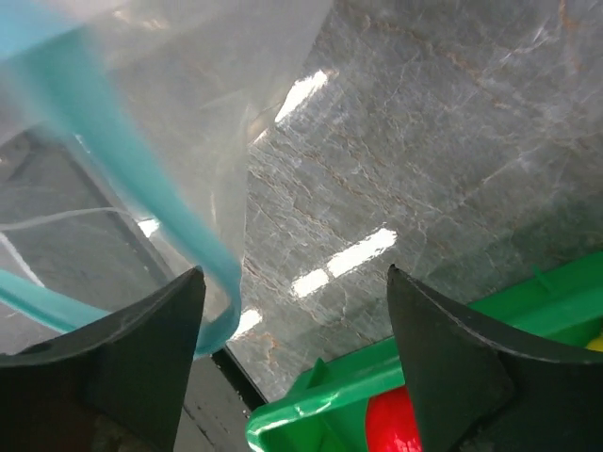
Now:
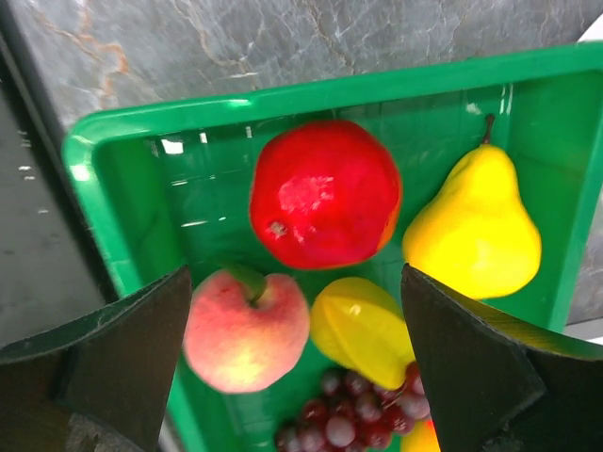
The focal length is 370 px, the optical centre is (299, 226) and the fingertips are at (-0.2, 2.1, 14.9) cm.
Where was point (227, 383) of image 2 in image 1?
out of view
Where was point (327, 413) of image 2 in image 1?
out of view
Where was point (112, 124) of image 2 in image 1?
[263, 422]
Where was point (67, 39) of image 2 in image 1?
[243, 338]
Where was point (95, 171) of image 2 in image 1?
[264, 447]
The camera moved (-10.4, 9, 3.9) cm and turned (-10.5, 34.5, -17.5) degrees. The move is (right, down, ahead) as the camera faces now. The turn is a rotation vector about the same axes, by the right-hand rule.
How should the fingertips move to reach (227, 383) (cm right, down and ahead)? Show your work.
In image 1: out of view, so can't triangulate
Depth by eye ≈ 19.3 cm
Right of the camera = (x − centre x) × depth / focal length = (227 − 299) × 19.3 / 370 = -3.8 cm
Down from the camera = (y − centre y) × depth / focal length = (383 − 226) × 19.3 / 370 = 8.2 cm
From the fingertips = (right, down, depth) − fingertips = (-3.8, 8.2, 19.3) − (-0.2, 2.1, 14.9) = (-3.6, 6.1, 4.4) cm
Between the fingers? no
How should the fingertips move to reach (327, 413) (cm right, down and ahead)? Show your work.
In image 1: out of view, so can't triangulate
Depth by eye ≈ 26.4 cm
Right of the camera ≈ 2.0 cm
Down from the camera ≈ 13.5 cm
From the fingertips = (right, down, depth) − fingertips = (2.0, 13.5, 26.4) − (-0.2, 2.1, 14.9) = (2.2, 11.4, 11.5) cm
Between the fingers? no
